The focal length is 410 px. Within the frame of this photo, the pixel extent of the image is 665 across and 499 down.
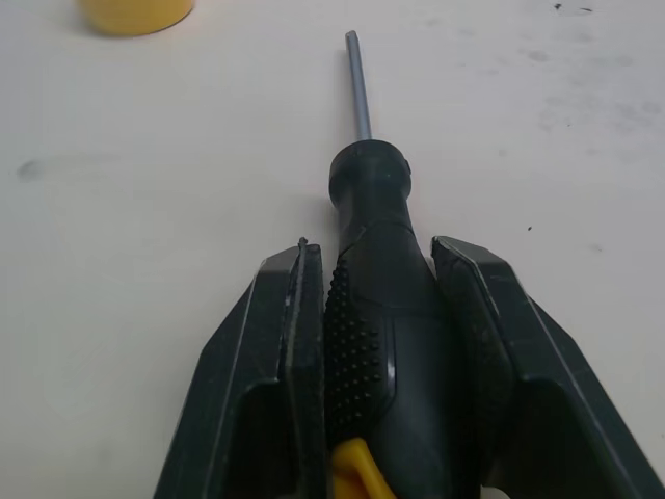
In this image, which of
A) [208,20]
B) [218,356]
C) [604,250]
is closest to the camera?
[218,356]

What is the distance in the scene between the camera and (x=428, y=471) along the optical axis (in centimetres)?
6.0

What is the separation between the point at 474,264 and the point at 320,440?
4.0 centimetres

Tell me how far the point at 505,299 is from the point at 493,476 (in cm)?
2.9

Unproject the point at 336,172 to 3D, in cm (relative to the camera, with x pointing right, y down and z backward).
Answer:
(0.1, -2.0, -10.8)

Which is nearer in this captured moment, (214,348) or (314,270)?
(214,348)

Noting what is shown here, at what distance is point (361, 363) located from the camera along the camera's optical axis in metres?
0.069

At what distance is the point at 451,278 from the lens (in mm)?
82

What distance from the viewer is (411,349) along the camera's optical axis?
0.225 ft

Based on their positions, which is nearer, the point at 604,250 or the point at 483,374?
the point at 483,374

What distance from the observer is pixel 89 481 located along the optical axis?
79 mm

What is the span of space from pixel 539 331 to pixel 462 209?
0.066 m

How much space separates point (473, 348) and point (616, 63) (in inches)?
6.80

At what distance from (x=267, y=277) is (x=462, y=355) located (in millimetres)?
37

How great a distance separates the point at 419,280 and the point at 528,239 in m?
0.054

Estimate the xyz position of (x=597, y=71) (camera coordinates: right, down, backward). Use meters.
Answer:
(0.111, -0.075, -0.170)

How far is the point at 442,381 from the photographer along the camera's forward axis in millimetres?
67

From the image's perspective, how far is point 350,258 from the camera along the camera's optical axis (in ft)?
0.286

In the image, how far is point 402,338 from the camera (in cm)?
6.9

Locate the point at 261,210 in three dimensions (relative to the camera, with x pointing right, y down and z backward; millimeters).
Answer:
(-21, -11, -119)

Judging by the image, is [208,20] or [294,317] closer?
[294,317]

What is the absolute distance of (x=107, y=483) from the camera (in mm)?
78

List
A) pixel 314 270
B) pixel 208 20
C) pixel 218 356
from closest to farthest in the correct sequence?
pixel 218 356 → pixel 314 270 → pixel 208 20
